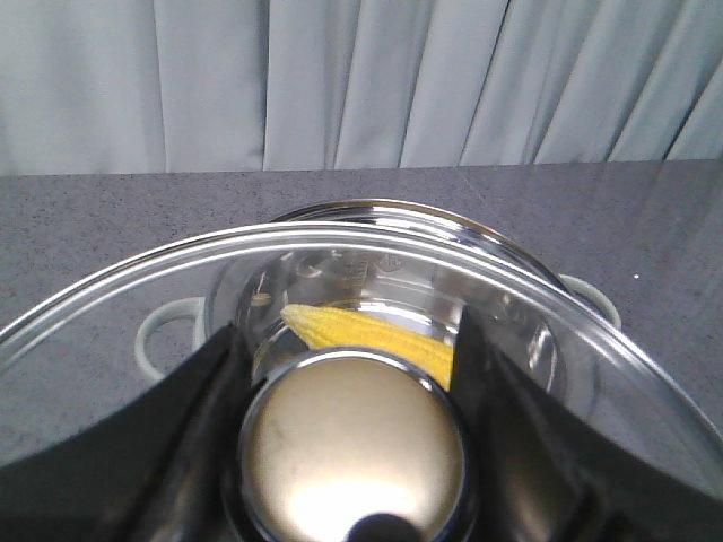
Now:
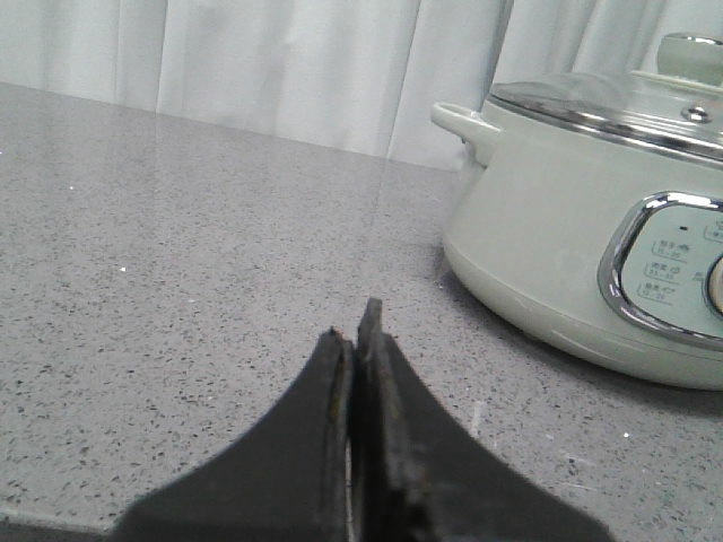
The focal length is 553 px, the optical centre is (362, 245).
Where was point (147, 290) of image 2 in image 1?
out of view
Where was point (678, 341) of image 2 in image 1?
out of view
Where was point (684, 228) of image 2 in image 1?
out of view
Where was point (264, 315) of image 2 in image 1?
out of view
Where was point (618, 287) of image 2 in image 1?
out of view
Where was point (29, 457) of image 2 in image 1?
out of view
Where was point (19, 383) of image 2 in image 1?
out of view
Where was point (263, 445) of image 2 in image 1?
on the gripper
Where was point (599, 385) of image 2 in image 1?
out of view
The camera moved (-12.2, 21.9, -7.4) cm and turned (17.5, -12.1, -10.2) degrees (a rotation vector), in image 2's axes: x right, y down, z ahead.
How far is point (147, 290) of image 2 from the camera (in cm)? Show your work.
Match in image 1: out of view, so can't triangulate
Depth by eye ≈ 31.4 cm
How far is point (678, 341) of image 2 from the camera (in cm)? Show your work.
Match in image 1: out of view, so can't triangulate
Depth by eye ≈ 28.5 cm
